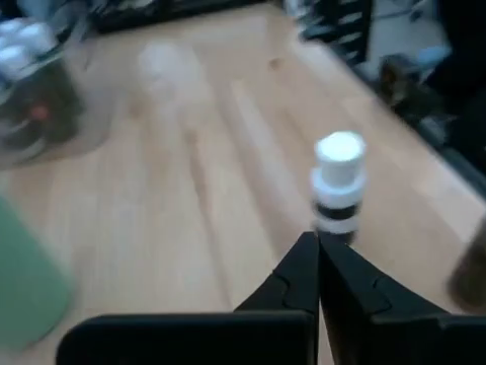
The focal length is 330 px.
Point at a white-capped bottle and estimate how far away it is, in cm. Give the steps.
Pixel: (338, 176)
Opposite edges: (312, 187), (363, 187)
Span in pixels = 363 - 312 = 51 px
Physical span ≈ 3.2 cm
Depth = focal length · physical span / span in pixels = 330 · 3.2 / 51 = 20.7 cm
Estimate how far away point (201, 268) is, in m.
0.262
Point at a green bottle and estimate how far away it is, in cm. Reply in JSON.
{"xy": [14, 289], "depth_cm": 19.4}
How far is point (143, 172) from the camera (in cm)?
34.1
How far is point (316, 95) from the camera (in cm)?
41.8
